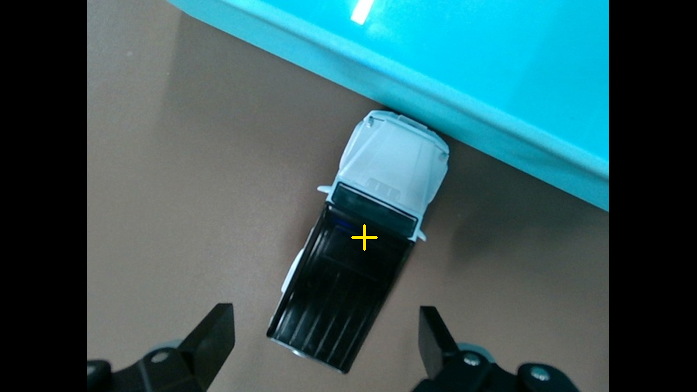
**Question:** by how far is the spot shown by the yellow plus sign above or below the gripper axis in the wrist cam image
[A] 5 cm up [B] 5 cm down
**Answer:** A

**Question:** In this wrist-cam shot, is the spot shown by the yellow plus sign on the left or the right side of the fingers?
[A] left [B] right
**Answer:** B

